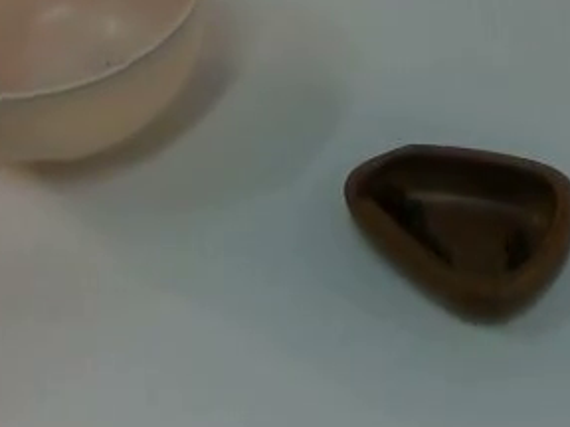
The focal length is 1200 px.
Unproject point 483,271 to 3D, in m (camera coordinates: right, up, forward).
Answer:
(0.078, -0.022, 0.468)

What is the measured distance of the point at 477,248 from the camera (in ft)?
1.573

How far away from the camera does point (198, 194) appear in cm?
51.8

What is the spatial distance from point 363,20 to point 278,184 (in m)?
0.110

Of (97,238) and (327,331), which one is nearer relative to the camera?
(327,331)

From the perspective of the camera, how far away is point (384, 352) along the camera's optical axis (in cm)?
45.5

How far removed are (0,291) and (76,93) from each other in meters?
0.085

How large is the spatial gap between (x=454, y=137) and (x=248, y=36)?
0.116 meters

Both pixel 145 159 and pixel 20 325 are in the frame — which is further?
pixel 145 159

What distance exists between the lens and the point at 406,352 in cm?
45.4

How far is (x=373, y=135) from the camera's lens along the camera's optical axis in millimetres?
532

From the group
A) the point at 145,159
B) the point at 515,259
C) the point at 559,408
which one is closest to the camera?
the point at 559,408

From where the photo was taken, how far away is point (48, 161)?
538 millimetres

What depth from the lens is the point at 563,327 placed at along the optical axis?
454 millimetres

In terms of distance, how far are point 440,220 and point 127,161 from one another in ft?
0.457

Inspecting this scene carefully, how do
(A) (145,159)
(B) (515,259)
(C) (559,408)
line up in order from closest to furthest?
(C) (559,408) < (B) (515,259) < (A) (145,159)

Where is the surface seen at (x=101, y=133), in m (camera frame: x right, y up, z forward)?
(-0.072, 0.031, 0.498)

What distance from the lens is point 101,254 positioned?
501mm

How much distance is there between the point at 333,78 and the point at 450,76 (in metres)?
0.053

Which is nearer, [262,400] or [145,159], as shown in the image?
[262,400]

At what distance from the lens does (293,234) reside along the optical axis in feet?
1.636

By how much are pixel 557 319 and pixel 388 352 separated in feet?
0.220

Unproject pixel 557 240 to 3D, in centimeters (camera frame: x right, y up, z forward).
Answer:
(10.4, -1.0, 45.7)
